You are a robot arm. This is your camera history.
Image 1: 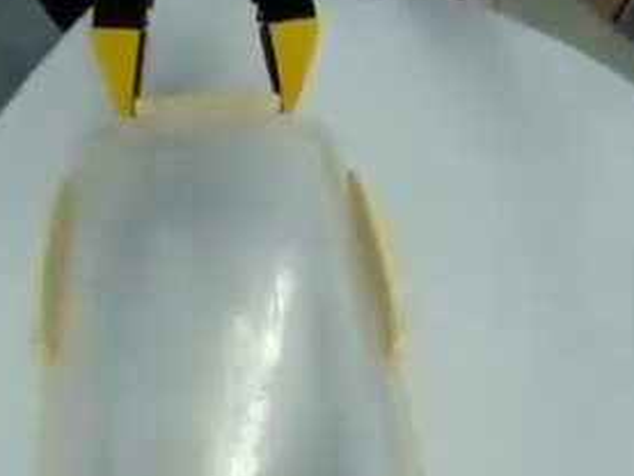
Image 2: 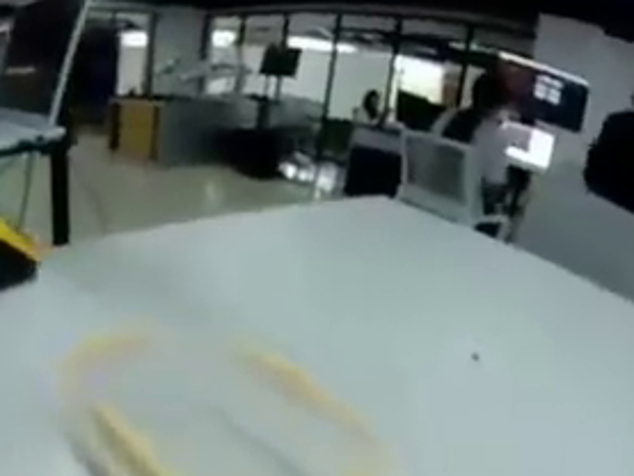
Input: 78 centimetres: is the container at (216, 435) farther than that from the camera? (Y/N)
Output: N.
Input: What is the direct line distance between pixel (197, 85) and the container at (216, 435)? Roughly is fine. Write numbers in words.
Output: Five hundred fifty-eight centimetres.
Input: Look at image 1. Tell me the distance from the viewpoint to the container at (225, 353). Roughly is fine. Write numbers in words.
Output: Eighteen centimetres.
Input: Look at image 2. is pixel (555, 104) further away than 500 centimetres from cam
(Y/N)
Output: N.
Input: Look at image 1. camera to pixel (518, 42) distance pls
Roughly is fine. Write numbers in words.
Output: Fifty-six centimetres.
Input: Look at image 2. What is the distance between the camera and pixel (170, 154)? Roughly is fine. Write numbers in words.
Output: Four hundred eighty centimetres.
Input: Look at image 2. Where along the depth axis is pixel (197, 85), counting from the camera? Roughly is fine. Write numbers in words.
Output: Five hundred thirty-eight centimetres.
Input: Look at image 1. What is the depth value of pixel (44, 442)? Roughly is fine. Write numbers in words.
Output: Seventeen centimetres.
